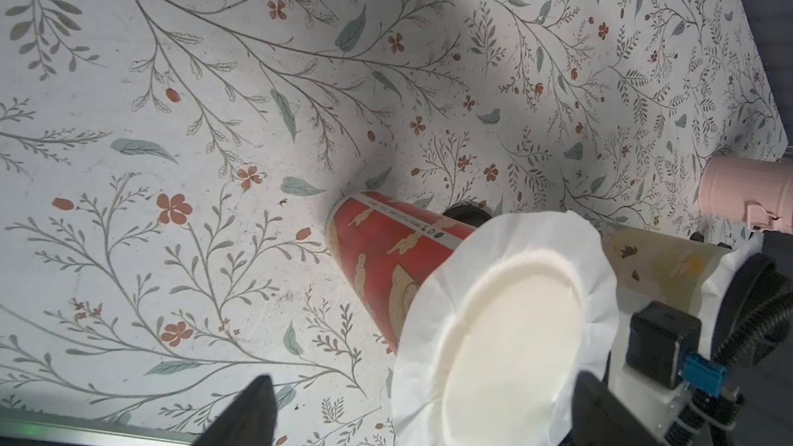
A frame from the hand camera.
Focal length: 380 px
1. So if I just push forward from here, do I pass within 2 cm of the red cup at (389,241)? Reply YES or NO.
NO
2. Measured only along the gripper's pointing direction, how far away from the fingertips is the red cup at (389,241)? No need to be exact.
10 cm
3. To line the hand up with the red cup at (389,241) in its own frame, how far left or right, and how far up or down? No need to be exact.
left 2 cm / down 3 cm
